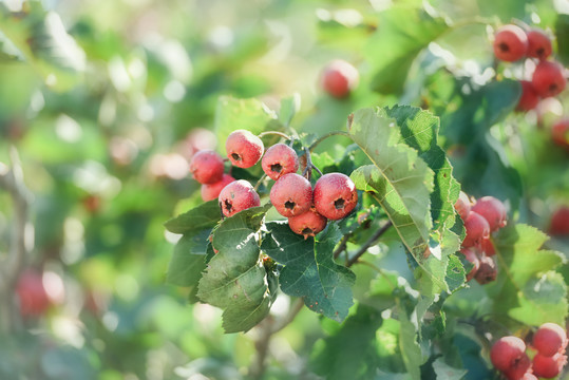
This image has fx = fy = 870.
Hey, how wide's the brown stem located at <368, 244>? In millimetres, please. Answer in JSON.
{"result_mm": 3}
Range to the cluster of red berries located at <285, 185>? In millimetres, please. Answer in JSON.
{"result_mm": 339}
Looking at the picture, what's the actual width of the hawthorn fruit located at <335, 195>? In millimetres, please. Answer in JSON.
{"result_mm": 18}
